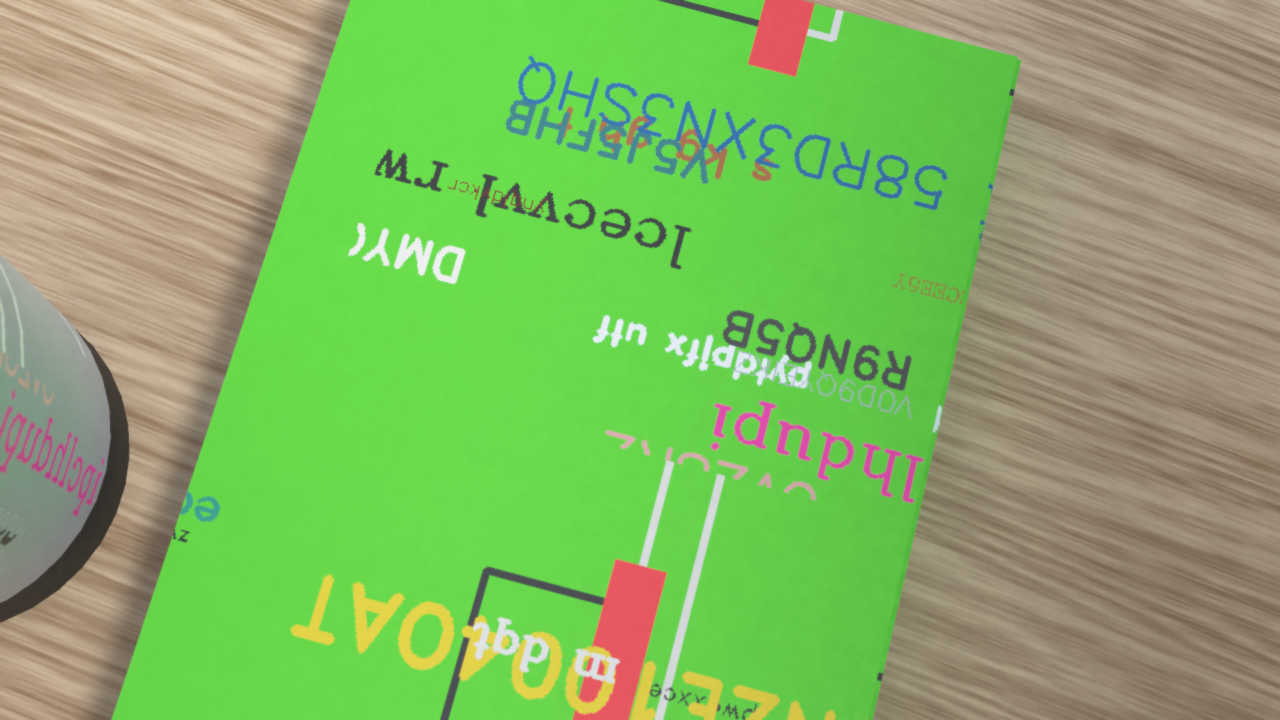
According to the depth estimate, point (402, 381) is thirty-one centimetres from the camera.
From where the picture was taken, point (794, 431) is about thirty-one centimetres away.
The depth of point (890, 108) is thirty-three centimetres.
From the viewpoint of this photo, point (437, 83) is thirty-three centimetres away.
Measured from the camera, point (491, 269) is thirty-two centimetres away.
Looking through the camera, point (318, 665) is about thirty centimetres away.
